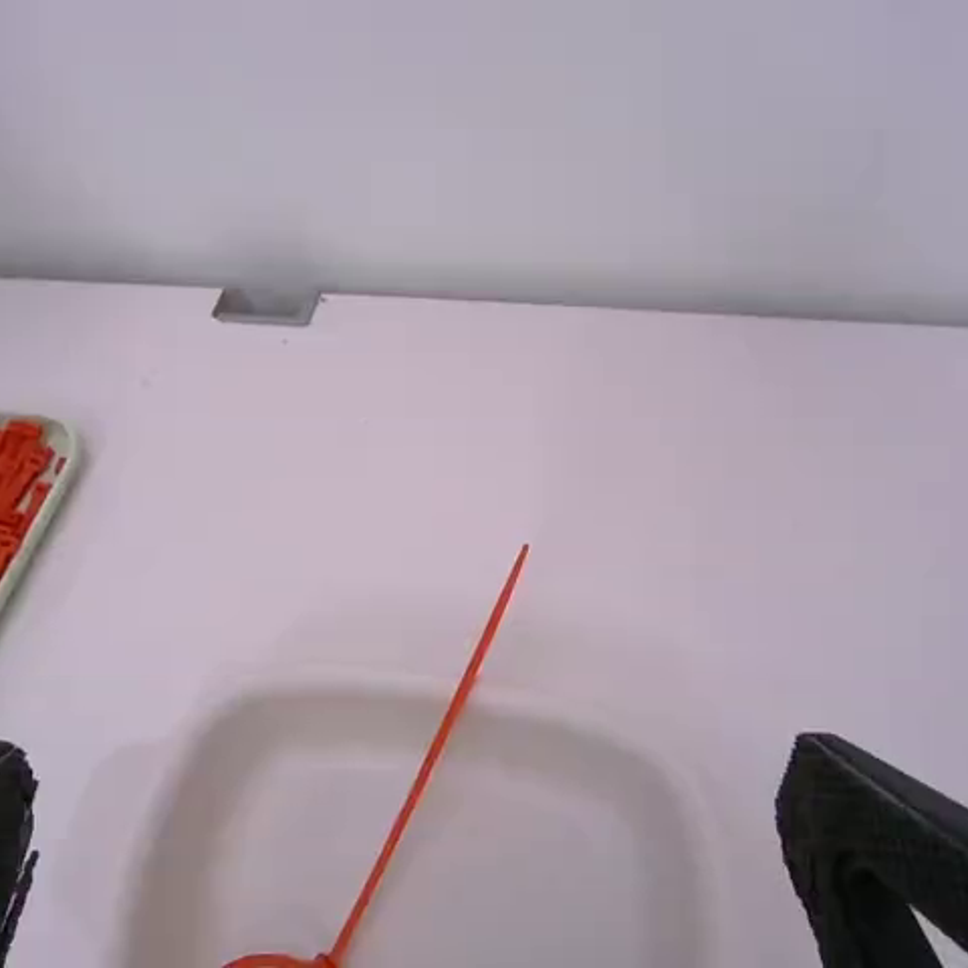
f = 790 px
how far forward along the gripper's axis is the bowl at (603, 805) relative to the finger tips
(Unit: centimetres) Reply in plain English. About 13.9 cm, forward only.
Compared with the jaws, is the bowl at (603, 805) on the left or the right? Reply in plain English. It's right for the bowl at (603, 805).
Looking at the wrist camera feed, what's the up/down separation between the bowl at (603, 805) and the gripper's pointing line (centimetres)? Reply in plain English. Around 15.6 cm down, I think.
